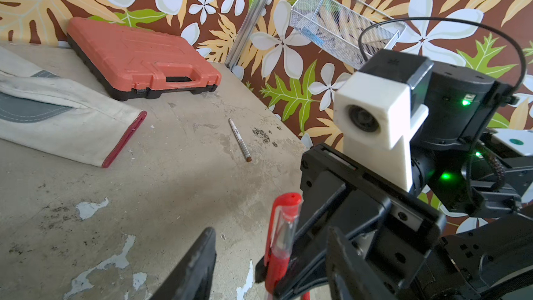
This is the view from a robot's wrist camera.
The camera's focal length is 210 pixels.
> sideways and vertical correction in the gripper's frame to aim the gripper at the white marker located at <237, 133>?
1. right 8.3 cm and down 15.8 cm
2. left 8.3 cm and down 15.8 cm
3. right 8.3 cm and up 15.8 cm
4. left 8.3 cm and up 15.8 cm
2.
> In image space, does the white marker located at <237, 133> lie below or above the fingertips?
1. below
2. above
2.
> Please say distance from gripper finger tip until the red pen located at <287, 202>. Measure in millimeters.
18 mm
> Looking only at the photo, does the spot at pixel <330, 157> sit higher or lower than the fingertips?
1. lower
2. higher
2.
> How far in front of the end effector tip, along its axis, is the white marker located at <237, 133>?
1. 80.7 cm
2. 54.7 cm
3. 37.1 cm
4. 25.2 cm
3.
